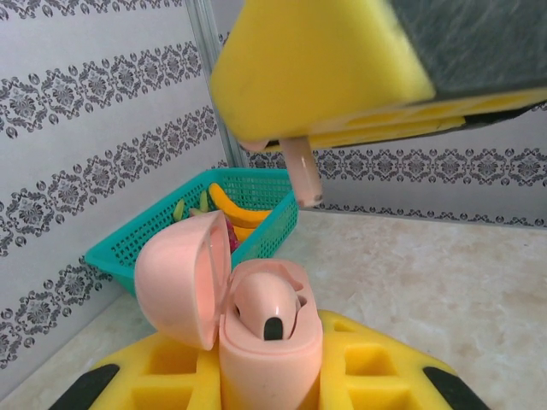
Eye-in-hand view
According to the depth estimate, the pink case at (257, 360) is 2.2 inches from the camera.
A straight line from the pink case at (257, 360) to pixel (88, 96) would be 22.9 inches long.
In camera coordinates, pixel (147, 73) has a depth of 24.3 inches.
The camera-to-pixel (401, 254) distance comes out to 21.5 inches.
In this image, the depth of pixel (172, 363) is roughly 2.7 inches.
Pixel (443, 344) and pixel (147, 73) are 24.9 inches apart.
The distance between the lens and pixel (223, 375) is 2.5 inches.
